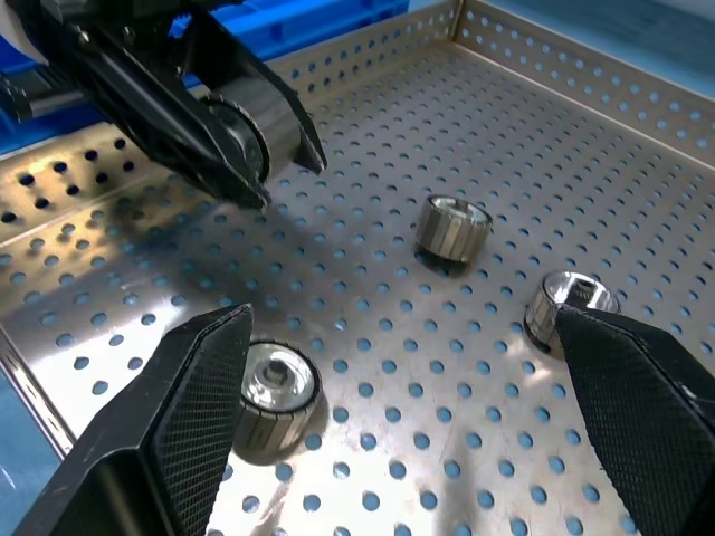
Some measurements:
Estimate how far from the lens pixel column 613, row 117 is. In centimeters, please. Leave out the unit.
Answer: 35.6
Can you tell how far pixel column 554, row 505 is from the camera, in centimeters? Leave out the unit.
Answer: 16.3
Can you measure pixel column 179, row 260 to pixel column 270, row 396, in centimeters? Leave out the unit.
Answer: 10.1
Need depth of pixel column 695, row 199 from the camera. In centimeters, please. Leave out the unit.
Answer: 29.8
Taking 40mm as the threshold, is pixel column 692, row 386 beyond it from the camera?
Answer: yes
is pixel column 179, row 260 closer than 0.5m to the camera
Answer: yes
